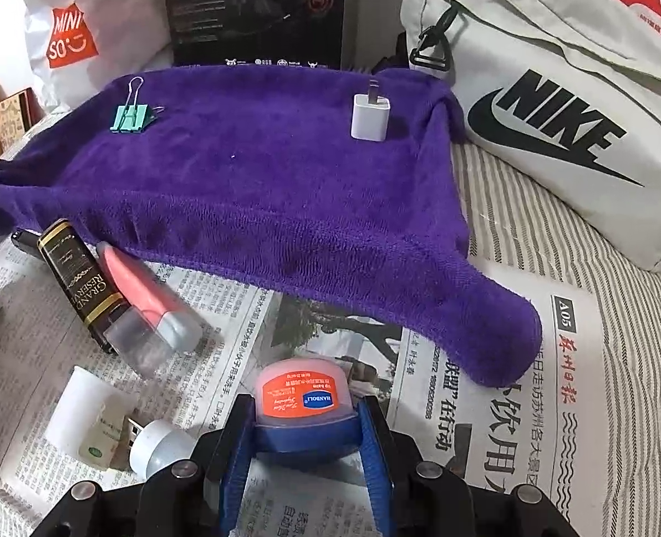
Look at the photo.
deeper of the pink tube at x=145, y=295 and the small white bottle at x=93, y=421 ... pink tube
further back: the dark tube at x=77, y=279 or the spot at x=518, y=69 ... spot at x=518, y=69
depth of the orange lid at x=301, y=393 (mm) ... 105
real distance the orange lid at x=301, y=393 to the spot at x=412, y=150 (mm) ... 196
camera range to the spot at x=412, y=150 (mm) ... 236
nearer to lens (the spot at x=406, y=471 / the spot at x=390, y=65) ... spot at x=406, y=471
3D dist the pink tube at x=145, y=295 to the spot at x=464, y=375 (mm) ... 142
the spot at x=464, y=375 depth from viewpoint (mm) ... 132
